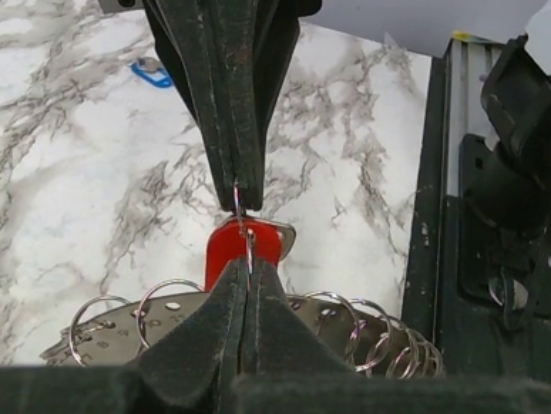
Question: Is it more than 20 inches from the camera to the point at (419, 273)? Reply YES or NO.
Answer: NO.

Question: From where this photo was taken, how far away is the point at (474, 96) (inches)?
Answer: Maybe 23.8 inches.

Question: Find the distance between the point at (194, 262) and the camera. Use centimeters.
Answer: Approximately 39.1 centimeters.

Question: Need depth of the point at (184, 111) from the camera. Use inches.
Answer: It's 19.9 inches away.

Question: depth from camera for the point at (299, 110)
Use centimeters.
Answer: 53.7 centimeters.

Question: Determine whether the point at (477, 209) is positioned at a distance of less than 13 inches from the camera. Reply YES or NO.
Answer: NO.

